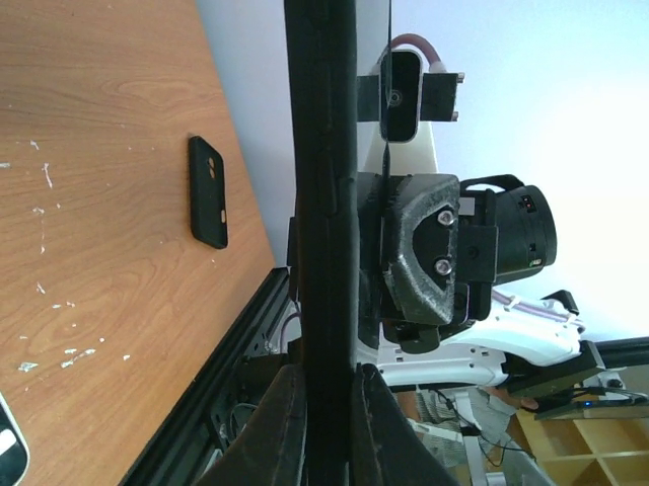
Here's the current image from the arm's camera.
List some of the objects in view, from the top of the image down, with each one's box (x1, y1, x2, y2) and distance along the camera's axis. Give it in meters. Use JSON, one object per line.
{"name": "black phone case", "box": [189, 136, 228, 249], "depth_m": 0.544}
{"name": "wooden shelf", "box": [521, 416, 592, 460], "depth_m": 3.378}
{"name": "wooden shelf", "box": [574, 419, 649, 454], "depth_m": 3.164}

